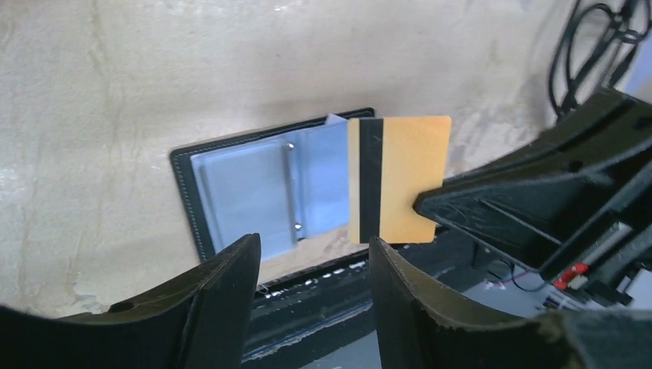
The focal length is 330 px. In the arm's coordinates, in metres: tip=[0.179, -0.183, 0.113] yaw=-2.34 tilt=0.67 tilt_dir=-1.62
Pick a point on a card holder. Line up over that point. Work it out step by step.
Card holder: pixel (264, 180)
Where the gripper would land: (242, 170)
Error right in the picture ≈ 0.015 m
Error up in the picture ≈ -0.010 m
Picture right, in the arm's axes = (cos(yaw), sin(yaw)) = (cos(-2.34), sin(-2.34)) = (-0.696, -0.718)
Picture up, in the arm's axes = (-sin(yaw), cos(yaw)) = (0.718, -0.696)
Move = error right × picture right + error up × picture up = 0.015 × (-0.696, -0.718) + (-0.010) × (0.718, -0.696) = (-0.018, -0.004) m
New position = tip + move = (0.179, -0.183) + (-0.018, -0.004) = (0.161, -0.187) m
Distance to move = √((-0.018)² + (-0.004)²) = 0.018 m
Already lined up (within 0.02 m)? 0.018 < 0.02, so yes
